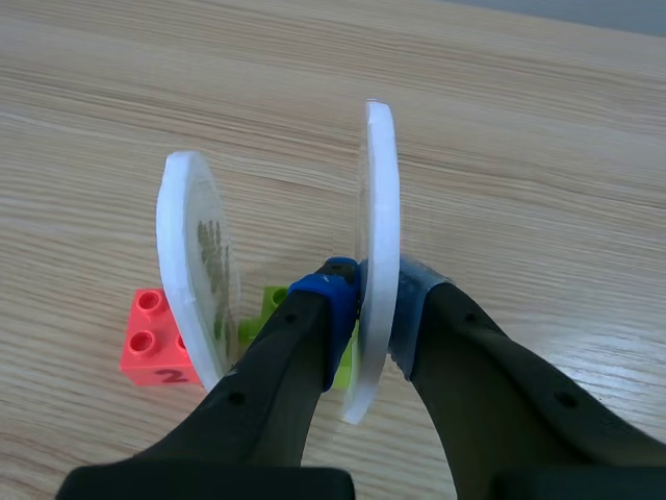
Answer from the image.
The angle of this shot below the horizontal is 56°.
